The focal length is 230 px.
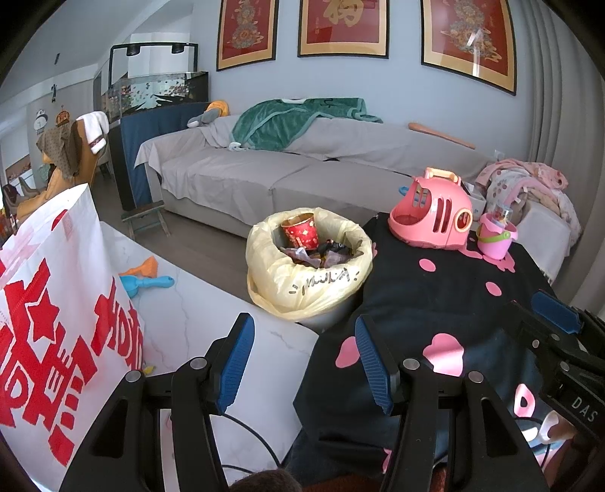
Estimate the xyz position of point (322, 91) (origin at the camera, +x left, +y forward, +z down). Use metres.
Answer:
(-0.142, 1.403, -1.218)

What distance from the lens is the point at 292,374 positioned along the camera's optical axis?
348 millimetres

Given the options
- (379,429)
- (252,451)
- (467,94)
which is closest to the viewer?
(379,429)

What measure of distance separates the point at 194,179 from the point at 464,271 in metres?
1.390

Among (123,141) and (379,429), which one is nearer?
(379,429)

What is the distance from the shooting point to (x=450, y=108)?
1052 millimetres

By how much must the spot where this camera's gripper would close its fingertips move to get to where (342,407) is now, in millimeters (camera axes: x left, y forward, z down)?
(-44, 89, 136)

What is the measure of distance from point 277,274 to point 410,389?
12.43 inches

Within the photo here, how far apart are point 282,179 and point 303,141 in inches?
21.51

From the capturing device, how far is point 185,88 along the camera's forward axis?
5.320ft

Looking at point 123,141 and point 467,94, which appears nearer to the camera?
point 467,94

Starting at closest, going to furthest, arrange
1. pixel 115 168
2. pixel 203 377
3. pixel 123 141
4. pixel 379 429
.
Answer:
pixel 203 377 < pixel 379 429 < pixel 123 141 < pixel 115 168

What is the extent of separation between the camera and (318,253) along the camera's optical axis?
0.462 m

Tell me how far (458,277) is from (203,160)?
148.1 centimetres

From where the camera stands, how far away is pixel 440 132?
1.150m

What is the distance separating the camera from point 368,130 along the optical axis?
125.2 cm

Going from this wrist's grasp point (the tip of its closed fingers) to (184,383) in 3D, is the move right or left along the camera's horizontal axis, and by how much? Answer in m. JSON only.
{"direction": "left", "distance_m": 0.040}

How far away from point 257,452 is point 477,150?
5.796 feet

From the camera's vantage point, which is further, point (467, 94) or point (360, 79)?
point (360, 79)

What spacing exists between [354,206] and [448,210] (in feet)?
1.512

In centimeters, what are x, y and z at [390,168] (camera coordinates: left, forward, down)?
(-52.2, 125.9, -52.6)

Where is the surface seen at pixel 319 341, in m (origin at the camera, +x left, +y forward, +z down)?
(-0.027, 0.372, 0.142)

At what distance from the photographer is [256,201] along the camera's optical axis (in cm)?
109.9

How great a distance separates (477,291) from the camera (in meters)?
0.361

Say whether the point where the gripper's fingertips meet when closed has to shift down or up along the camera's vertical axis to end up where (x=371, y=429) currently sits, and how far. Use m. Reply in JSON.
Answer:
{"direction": "down", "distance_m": 0.149}

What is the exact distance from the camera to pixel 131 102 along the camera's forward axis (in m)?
1.217

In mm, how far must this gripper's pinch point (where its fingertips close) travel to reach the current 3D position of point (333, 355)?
222
